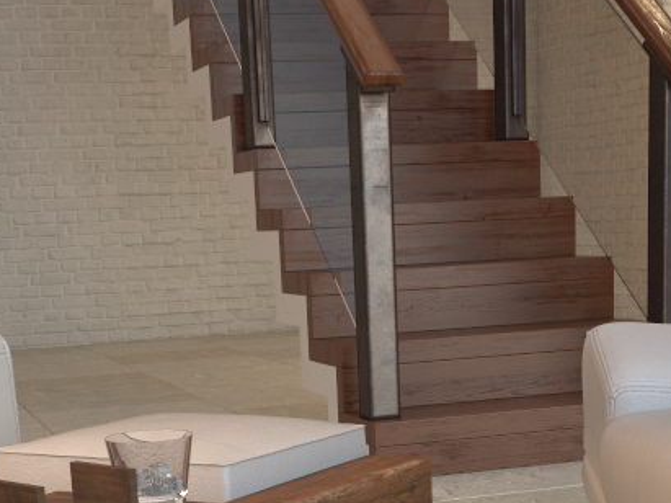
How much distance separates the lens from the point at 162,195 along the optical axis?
9.17 m

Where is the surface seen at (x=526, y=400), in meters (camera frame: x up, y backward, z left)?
(-0.42, -4.09, -0.55)

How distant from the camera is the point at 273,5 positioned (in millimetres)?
4599

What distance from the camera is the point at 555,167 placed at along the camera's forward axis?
15.7 ft

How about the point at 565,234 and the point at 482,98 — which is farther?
the point at 482,98

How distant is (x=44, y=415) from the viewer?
5.53 meters

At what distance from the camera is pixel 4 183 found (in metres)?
8.86

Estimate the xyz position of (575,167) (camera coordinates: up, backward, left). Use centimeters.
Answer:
(25, -467, -76)

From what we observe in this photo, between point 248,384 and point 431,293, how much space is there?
6.89 feet

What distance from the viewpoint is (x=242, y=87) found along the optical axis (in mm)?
5203

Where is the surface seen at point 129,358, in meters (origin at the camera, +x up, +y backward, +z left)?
(-0.58, -7.87, 1.13)

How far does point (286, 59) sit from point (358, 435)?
261cm

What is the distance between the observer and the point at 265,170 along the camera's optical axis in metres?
4.71

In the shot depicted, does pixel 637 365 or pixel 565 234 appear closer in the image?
pixel 637 365

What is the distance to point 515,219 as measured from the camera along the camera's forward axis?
15.5ft

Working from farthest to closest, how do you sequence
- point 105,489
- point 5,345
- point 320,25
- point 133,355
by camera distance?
point 133,355 → point 320,25 → point 5,345 → point 105,489

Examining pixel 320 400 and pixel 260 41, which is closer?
pixel 260 41

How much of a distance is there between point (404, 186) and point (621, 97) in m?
0.81

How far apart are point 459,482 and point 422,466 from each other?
69.9 inches

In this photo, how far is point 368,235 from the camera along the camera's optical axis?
12.5 feet

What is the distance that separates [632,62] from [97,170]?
17.2 feet

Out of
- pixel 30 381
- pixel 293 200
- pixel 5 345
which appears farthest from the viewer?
pixel 30 381

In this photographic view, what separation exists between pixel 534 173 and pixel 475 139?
0.99 ft
